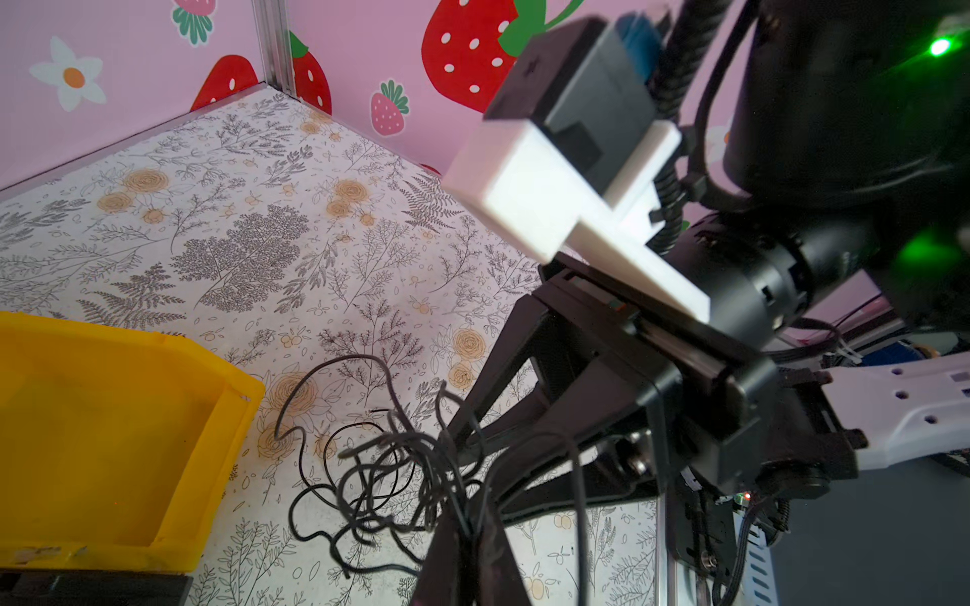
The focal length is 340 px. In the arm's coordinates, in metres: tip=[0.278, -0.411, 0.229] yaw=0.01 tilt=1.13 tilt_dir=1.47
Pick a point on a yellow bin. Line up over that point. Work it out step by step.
Yellow bin: at (231, 400)
Where the gripper would land: (400, 567)
Offset right in the picture ≈ -0.140 m
Offset up in the picture ≈ 0.094 m
Picture right, in the arm's axes = (cos(yaw), sin(yaw)) = (cos(0.01), sin(0.01)) = (1.000, 0.010)
Picture up, in the arm's axes = (-sin(yaw), cos(yaw)) = (-0.010, 1.000)
Move = offset right × picture right + offset up × picture up = -0.140 × (1.000, 0.010) + 0.094 × (-0.010, 1.000) = (-0.141, 0.093) m
Target = tip + move = (0.278, -0.411) + (-0.141, 0.093) = (0.137, -0.318) m
Distance to move = √((-0.141)² + 0.093²) = 0.169 m
Lined up to begin with (within 0.02 m)? 0.169 ≥ 0.02, so no
